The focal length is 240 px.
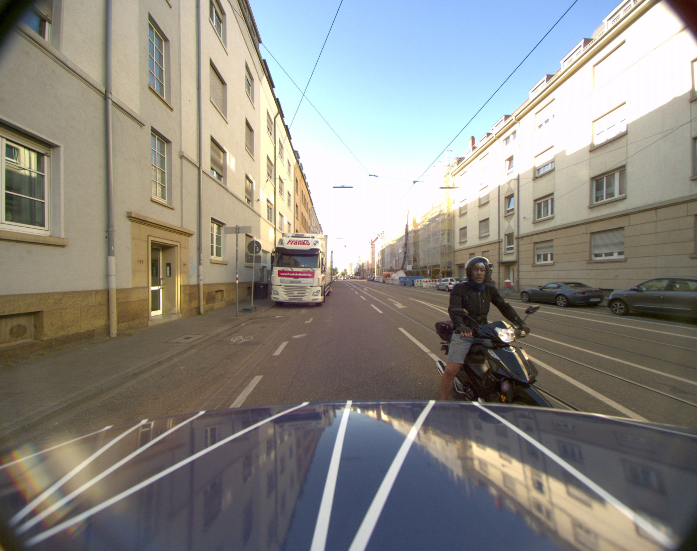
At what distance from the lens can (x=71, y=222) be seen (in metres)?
4.82

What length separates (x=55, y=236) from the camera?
4561 mm

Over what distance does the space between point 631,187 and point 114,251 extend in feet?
69.4

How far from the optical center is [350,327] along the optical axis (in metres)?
7.85

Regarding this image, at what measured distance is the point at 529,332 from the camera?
86.7 inches

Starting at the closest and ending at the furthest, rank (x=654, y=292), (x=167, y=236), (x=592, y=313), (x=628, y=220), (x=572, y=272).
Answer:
(x=167, y=236) → (x=654, y=292) → (x=592, y=313) → (x=628, y=220) → (x=572, y=272)

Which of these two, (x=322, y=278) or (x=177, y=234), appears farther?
(x=322, y=278)

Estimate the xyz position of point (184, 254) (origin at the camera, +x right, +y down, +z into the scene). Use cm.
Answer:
(-561, -81, 830)

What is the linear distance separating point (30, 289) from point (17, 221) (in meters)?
1.37

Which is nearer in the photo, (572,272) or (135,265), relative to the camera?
(135,265)

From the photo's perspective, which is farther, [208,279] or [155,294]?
[208,279]

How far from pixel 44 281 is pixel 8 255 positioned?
63cm

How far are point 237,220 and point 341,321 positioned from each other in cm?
805

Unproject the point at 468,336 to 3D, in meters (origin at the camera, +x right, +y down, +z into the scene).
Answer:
(1.25, 0.61, 2.59)

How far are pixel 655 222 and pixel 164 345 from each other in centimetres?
1979

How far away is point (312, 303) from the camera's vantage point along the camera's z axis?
37.9ft

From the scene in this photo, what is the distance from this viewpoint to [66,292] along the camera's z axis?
474cm

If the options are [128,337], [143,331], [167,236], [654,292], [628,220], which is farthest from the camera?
[628,220]

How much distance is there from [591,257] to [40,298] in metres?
22.1

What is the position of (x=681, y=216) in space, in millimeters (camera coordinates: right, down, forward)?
(14260, -2641, 10518)

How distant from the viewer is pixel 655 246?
11.4 meters

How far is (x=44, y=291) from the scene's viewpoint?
440cm

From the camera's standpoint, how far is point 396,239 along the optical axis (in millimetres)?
54838
